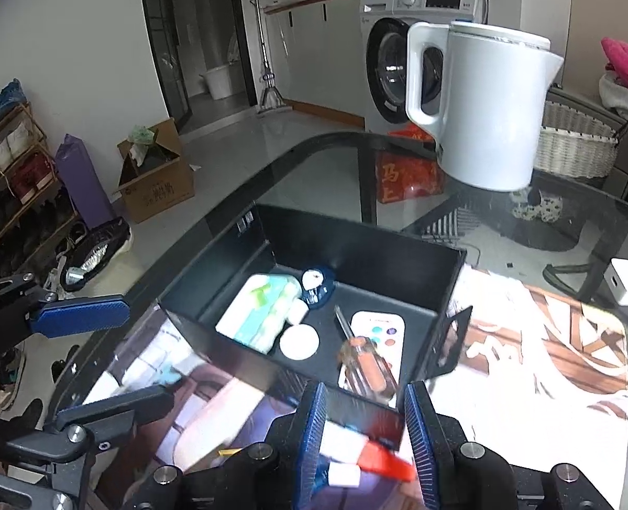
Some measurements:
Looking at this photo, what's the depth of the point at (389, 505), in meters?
0.141
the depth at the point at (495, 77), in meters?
0.290
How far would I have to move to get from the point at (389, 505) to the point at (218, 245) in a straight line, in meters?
0.215
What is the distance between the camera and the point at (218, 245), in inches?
9.5
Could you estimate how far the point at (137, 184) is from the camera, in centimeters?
126.0
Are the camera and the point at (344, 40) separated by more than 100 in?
Nope
